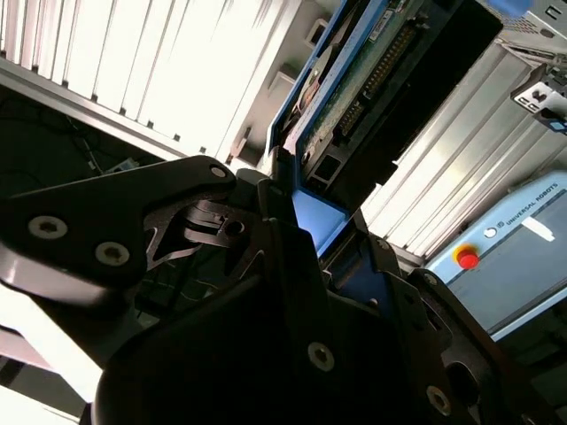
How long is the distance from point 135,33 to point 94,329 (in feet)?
1.509

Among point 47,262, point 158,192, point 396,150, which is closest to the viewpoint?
point 47,262

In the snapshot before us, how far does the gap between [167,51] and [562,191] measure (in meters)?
0.560

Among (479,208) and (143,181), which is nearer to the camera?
(143,181)

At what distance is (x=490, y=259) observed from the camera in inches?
21.37

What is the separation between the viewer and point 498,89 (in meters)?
0.446

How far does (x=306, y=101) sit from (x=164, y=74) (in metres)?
0.337

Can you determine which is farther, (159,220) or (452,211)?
(452,211)

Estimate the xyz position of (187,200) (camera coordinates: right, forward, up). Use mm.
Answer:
(-26, 95, 3)

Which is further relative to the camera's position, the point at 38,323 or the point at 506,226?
the point at 506,226

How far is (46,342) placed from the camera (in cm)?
6.7

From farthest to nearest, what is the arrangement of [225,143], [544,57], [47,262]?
[225,143] → [544,57] → [47,262]

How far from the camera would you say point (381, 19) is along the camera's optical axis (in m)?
0.119

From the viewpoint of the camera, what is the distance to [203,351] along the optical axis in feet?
0.210

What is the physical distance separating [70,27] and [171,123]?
16.1 centimetres

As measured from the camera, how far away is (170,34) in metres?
0.428

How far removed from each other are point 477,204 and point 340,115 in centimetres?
49.6

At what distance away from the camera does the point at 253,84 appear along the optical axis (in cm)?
45.5

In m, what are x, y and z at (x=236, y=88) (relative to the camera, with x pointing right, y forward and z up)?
(-0.059, 0.459, 0.160)

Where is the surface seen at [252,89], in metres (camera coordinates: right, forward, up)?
(-0.038, 0.458, 0.159)

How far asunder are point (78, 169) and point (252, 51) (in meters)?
1.304

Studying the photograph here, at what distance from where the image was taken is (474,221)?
54.3 centimetres

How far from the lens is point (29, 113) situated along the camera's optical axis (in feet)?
4.407
